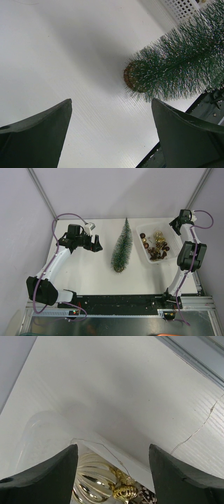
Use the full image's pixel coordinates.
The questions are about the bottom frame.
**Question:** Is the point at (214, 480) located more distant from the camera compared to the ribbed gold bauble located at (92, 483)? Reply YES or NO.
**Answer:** NO

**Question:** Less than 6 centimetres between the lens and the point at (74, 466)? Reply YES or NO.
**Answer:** NO

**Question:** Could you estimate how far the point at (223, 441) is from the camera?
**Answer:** 22.3 centimetres

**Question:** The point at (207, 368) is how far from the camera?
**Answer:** 22.8 centimetres

